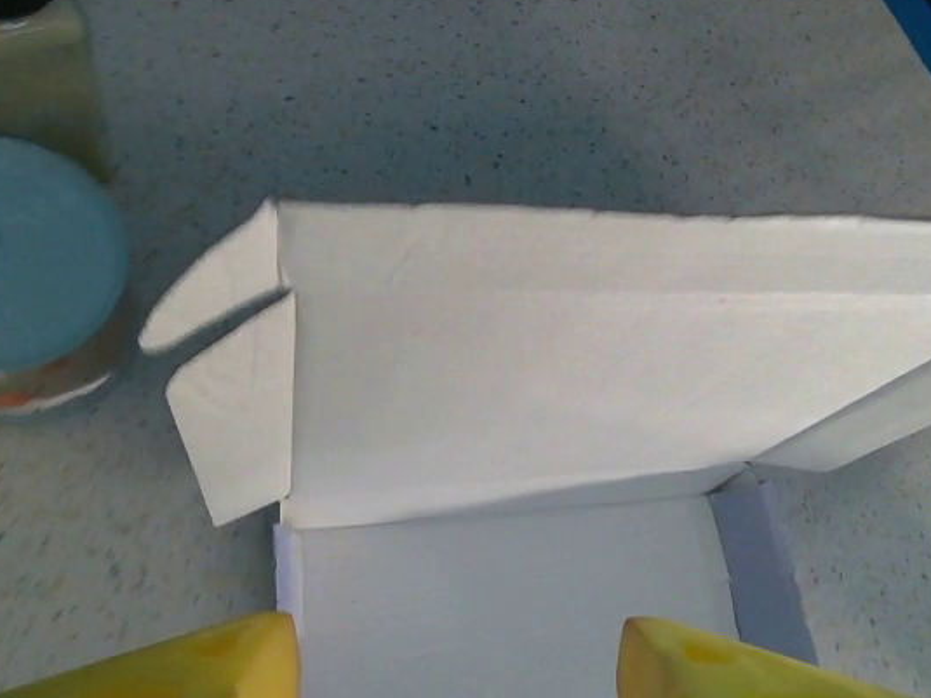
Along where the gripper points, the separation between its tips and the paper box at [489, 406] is 9.8 centimetres.
